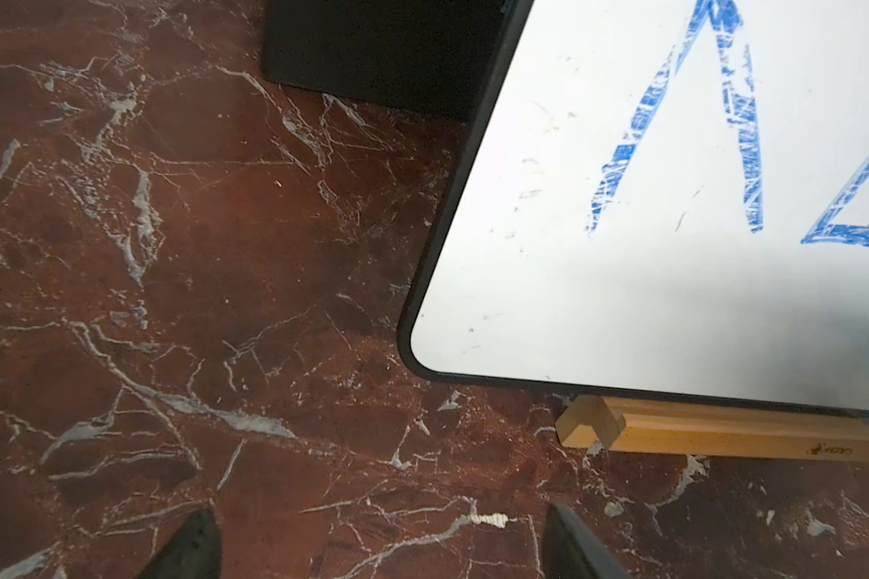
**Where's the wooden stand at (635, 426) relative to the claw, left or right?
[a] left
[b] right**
[b]

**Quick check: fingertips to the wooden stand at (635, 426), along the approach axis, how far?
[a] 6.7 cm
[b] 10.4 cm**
[b]

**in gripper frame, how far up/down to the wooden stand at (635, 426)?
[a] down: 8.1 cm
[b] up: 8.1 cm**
[a]

